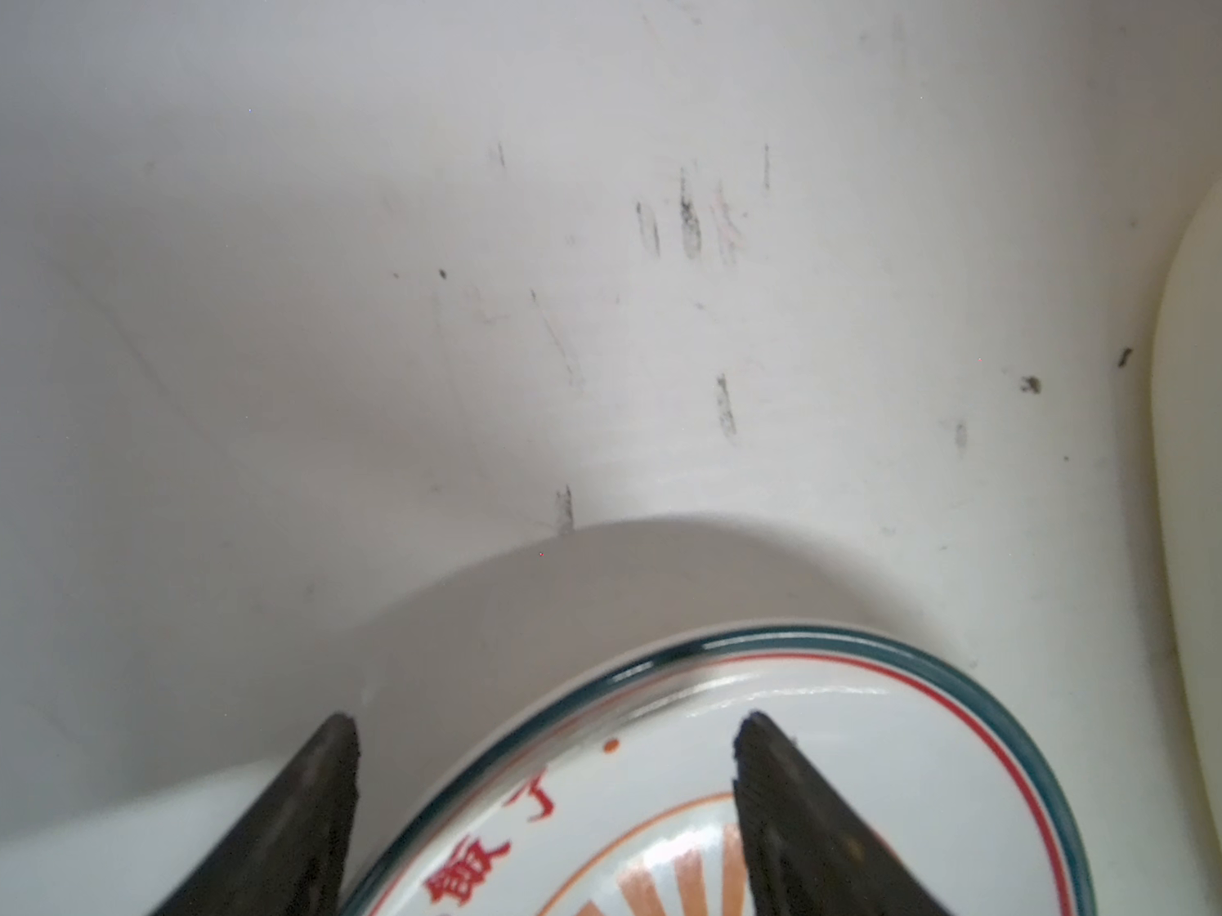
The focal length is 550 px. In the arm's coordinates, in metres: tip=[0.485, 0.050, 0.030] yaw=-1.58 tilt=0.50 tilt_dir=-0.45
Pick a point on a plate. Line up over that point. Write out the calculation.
Plate: pixel (579, 829)
Spot straight below the gripper: (531, 719)
Error right in the image ≈ 0.009 m
Error up in the image ≈ -0.021 m
Image right, in the arm's axes = (cos(yaw), sin(yaw)) = (cos(-1.58), sin(-1.58)) = (-0.009, -1.000)
Image up, in the arm's axes = (-sin(yaw), cos(yaw)) = (1.000, -0.009)
Move = error right × image right + error up × image up = 0.009 × (-0.009, -1.000) + (-0.021) × (1.000, -0.009) = (-0.021, -0.009) m
Target = tip + move = (0.485, 0.050) + (-0.021, -0.009) = (0.464, 0.041) m
Distance to move = √((-0.021)² + (-0.009)²) = 0.023 m
Lined up before the move (within 0.02 m)? 0.023 ≥ 0.02, so no
